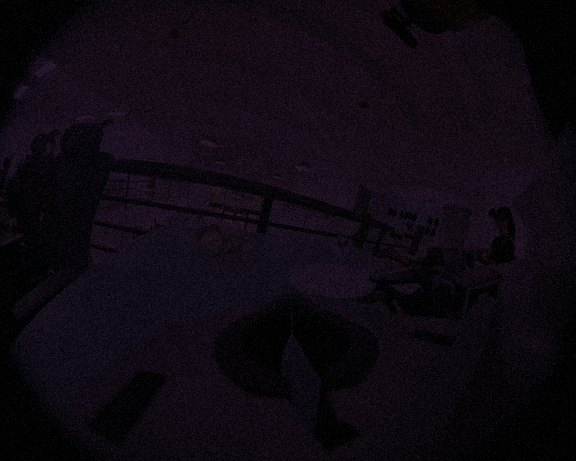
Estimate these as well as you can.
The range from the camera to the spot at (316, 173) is 5.07 m.
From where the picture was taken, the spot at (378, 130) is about 2.75 m away.
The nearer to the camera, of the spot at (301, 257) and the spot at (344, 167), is the spot at (301, 257).
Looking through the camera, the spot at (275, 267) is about 0.37 m away.
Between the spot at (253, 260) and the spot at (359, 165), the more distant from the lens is the spot at (359, 165).
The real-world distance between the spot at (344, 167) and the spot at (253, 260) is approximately 4.58 m.
